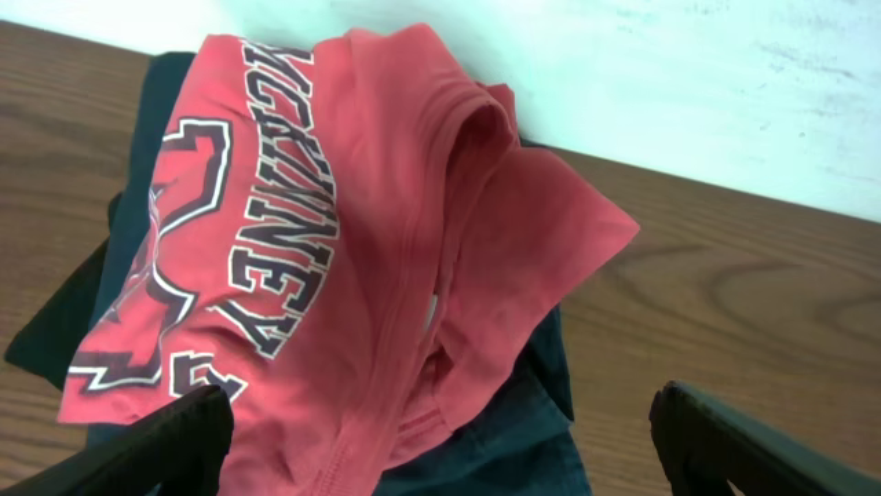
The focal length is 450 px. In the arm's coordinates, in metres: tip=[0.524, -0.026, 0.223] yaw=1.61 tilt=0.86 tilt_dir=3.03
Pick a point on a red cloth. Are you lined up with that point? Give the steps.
Red cloth: pixel (355, 204)
Where the gripper would land, going straight down: (398, 420)
Gap right in the image ≈ -0.027 m
Gap up in the image ≈ 0.101 m
Image right, in the arm's axes = (cos(yaw), sin(yaw)) = (cos(1.61), sin(1.61)) = (-0.039, 0.999)
Image up, in the arm's axes = (-sin(yaw), cos(yaw)) = (-0.999, -0.039)
Move = gap right * image right + gap up * image up = -0.027 * (-0.039, 0.999) + 0.101 * (-0.999, -0.039) = (-0.100, -0.031) m
Target = tip + move = (0.524, -0.026) + (-0.100, -0.031) = (0.424, -0.057) m
Length of the move = sqrt((-0.100)^2 + (-0.031)^2) = 0.105 m
Lined up (within 0.02 m)? 0.105 >= 0.02, so no
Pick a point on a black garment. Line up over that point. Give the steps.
Black garment: pixel (510, 455)
Where the gripper would land, going straight down: (398, 420)
Gap right in the image ≈ 0.054 m
Gap up in the image ≈ -0.015 m
Image right, in the arm's axes = (cos(yaw), sin(yaw)) = (cos(1.61), sin(1.61)) = (-0.039, 0.999)
Image up, in the arm's axes = (-sin(yaw), cos(yaw)) = (-0.999, -0.039)
Move = gap right * image right + gap up * image up = 0.054 * (-0.039, 0.999) + (-0.015) * (-0.999, -0.039) = (0.013, 0.055) m
Target = tip + move = (0.524, -0.026) + (0.013, 0.055) = (0.537, 0.029) m
Length of the move = sqrt(0.013^2 + 0.055^2) = 0.057 m
Lined up before the move (within 0.02 m)? 0.057 >= 0.02, so no
